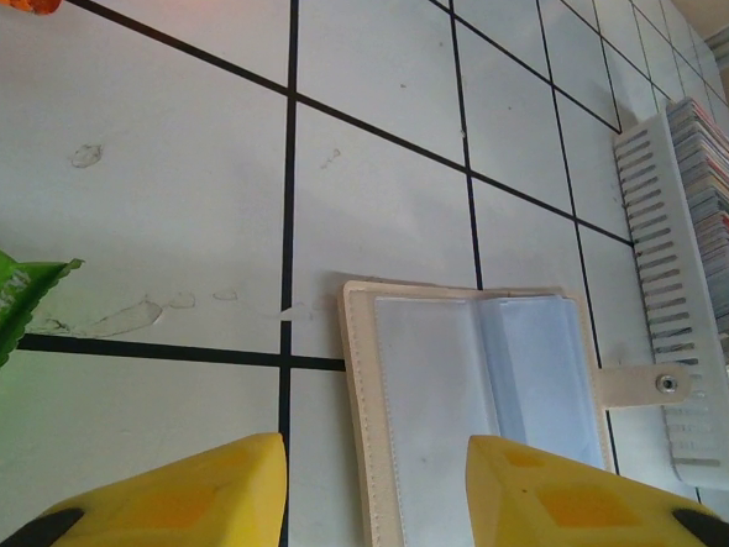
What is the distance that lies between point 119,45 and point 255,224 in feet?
0.217

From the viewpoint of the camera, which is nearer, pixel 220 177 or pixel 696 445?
pixel 220 177

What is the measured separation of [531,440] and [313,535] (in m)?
0.106

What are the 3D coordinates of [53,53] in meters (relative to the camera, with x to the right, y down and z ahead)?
(-0.085, -0.060, 0.134)

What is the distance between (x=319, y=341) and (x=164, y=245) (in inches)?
2.24

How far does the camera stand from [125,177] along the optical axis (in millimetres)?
137

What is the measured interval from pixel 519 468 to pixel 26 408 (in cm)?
10.6

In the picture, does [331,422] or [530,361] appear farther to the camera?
[530,361]

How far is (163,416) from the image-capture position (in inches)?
5.00

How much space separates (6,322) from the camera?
0.326 ft

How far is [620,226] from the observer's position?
34.1cm

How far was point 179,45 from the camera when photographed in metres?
0.160

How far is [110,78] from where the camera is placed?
0.142m

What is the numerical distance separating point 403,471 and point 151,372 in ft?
0.283

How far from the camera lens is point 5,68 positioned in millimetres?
126

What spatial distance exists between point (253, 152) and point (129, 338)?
74mm

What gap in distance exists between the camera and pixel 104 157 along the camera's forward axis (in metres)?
0.135

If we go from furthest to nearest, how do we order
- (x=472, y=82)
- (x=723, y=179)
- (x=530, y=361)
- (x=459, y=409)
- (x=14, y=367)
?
1. (x=723, y=179)
2. (x=472, y=82)
3. (x=530, y=361)
4. (x=459, y=409)
5. (x=14, y=367)

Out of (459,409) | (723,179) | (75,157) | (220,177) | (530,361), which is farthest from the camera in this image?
(723,179)

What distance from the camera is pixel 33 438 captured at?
0.109m

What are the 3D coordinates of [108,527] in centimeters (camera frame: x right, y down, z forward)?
(-3.2, 3.2, 6.0)

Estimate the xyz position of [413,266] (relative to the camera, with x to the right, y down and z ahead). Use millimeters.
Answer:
(20, -3, 200)
